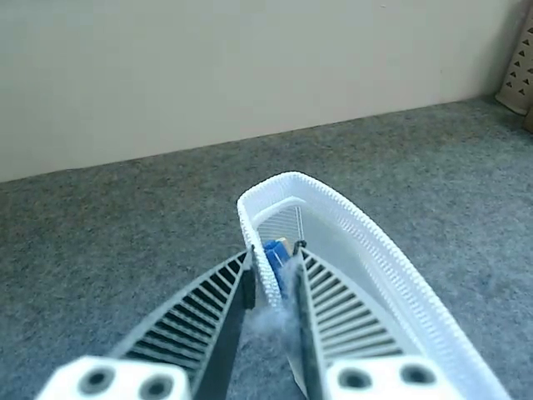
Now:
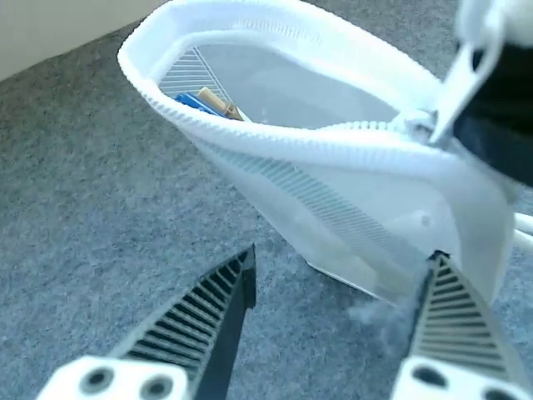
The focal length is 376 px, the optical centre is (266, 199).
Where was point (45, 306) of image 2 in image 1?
out of view
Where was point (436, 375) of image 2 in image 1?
on the gripper
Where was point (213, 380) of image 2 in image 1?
on the gripper
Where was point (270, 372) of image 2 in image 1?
out of view
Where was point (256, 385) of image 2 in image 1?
out of view
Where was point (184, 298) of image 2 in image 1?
on the gripper
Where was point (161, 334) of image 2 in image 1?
on the gripper
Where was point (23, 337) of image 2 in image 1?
out of view
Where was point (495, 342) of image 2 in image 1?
on the gripper
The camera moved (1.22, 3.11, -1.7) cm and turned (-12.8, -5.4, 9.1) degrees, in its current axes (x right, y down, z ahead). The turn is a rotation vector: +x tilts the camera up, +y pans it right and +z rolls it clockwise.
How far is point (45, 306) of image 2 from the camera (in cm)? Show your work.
In image 1: out of view, so can't triangulate
Estimated depth: about 30.4 cm
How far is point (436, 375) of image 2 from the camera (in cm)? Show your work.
In image 1: it moves with the camera, so can't triangulate
Estimated depth: about 7.3 cm
